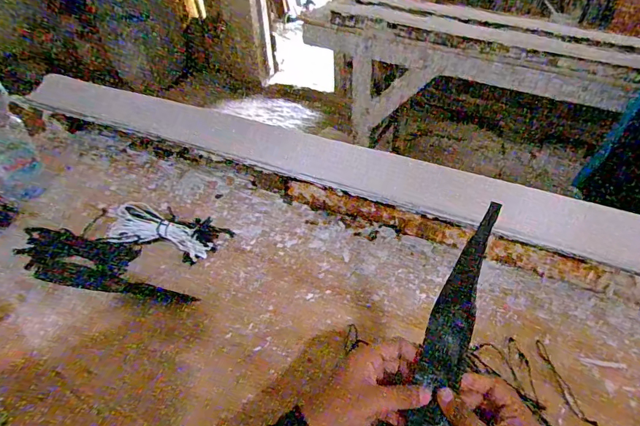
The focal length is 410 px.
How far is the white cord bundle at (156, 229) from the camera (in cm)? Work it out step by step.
Endpoints: (110, 226), (210, 250)
True span ≈ 14.3 cm
Span in the image = sqrt((210 - 110)^2 + (250 - 226)^2) = 103 px
Depth = focal length * true span / span in the image = 410 * 14.3 / 103 = 56.9 cm
